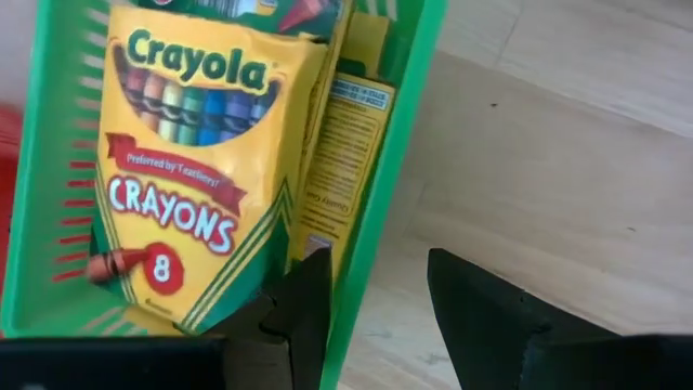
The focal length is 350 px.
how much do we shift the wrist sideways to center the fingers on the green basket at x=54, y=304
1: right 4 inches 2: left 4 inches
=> 2
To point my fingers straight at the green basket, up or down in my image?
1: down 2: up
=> 1
